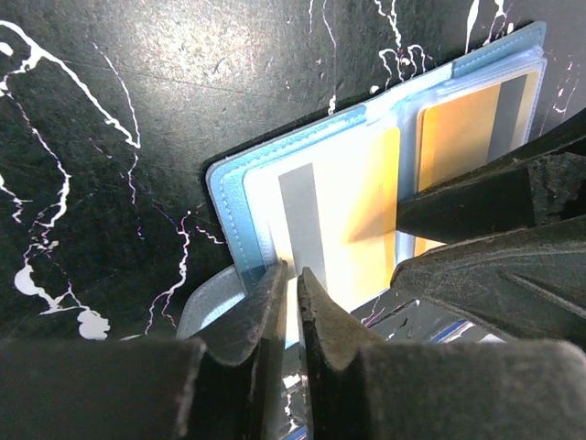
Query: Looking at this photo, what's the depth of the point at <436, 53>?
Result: Around 5.7 in.
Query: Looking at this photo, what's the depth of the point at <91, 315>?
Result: Around 4.8 in.
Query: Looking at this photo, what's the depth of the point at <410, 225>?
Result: Around 6.7 in.
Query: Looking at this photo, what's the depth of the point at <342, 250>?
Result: Around 6.3 in.
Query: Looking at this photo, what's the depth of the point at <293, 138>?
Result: Around 5.0 in.
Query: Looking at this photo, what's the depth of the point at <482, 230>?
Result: Around 6.4 in.
